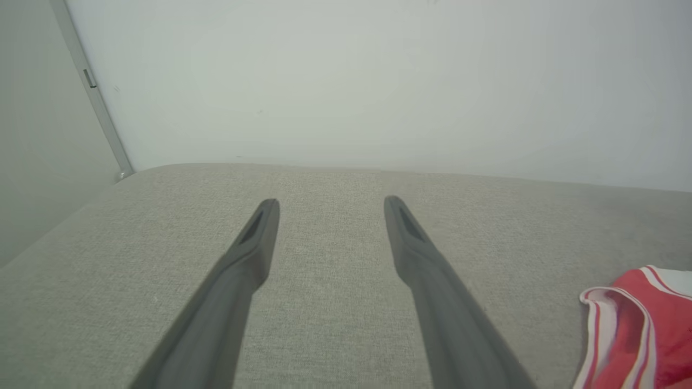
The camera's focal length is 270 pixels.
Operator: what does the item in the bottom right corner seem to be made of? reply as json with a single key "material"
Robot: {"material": "fabric"}
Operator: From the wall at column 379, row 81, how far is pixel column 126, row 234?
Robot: Around 45.6 cm.
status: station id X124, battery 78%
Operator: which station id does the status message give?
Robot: the station id is X124.
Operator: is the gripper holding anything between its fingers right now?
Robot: no, it's empty
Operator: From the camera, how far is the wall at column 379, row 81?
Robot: Around 50.9 cm.
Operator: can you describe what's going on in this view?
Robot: two grey gripper fingers reach in from the bottom over a mostly bare, grey textured surface. a red and white piece of cloth is partly visible at the lower right. pale, plain panels or walls stand behind the surface and off to the left.
